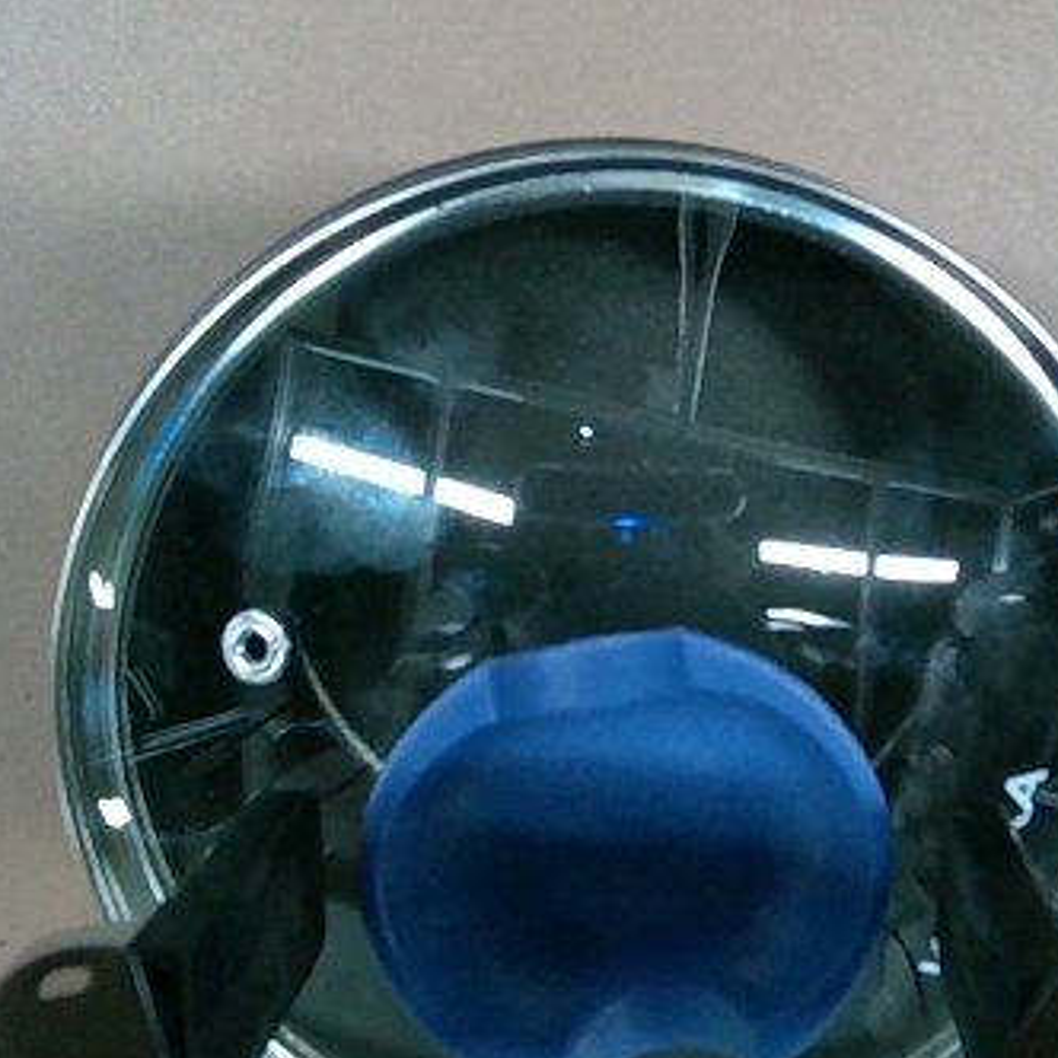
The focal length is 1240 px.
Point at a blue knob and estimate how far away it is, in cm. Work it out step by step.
Position in the image: (626, 865)
Opposite edges: (365, 911), (889, 819)
Apparent size = √((889 − 365)² + (911 − 819)²) = 532 px
Physical size ≈ 6.2 cm
Distance = focal length × physical size ÷ apparent size = 1240 × 6.2 ÷ 532 = 14.5 cm
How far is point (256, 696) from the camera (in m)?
0.201
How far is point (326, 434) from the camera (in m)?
0.194
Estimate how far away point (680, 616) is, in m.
0.209
